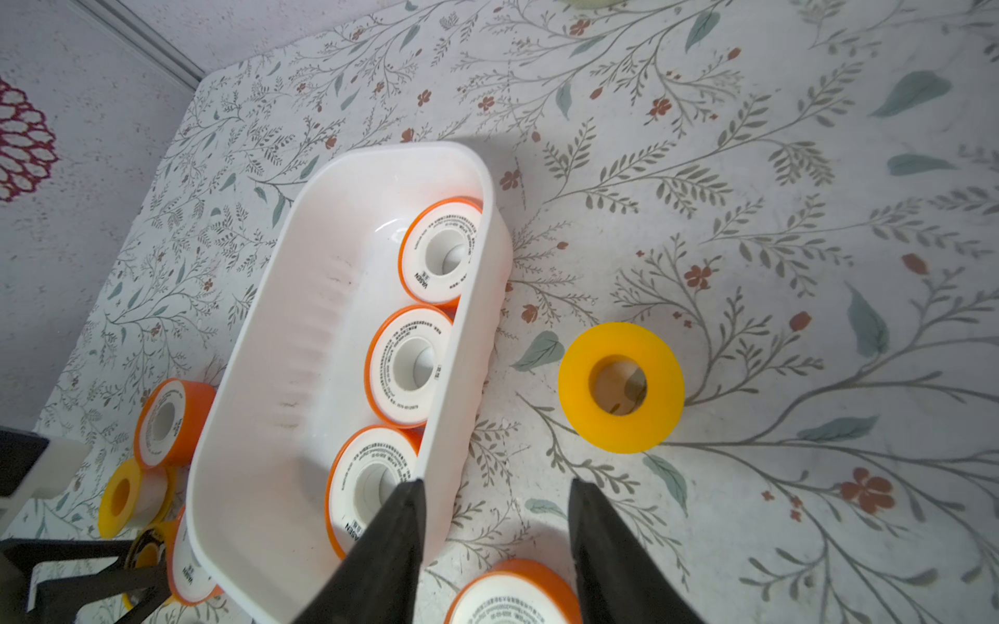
If the camera fired its flash, would the plain yellow spool at [612, 343] catch less of that light than the orange tape roll at [175, 410]?
(1) yes (2) no
Answer:
2
Which way should the gripper drift, left or right, to steer clear of the shallow white plastic tub at [289, 408]?
(1) left (2) right
Answer:
2
Seen by the camera, which item is not farther left, the orange tape roll at [175, 410] or the plain yellow spool at [612, 343]?
(1) the orange tape roll (2) the plain yellow spool
Answer:
2
Which way, left or right, should the view swing so the shot moves off the plain yellow spool at [612, 343] and onto the orange tape roll at [175, 410]?
(1) right (2) left
Answer:
2
In a depth map from this camera where larger values mean farther, would the plain yellow spool at [612, 343] have a smaller value than the orange tape roll at [175, 410]?
(1) yes (2) no
Answer:
1
Suppose another picture is butted against this photo's right edge. Is the shallow white plastic tub at [289, 408] nearer that shared border than the opposite edge?
(1) no (2) yes
Answer:
1
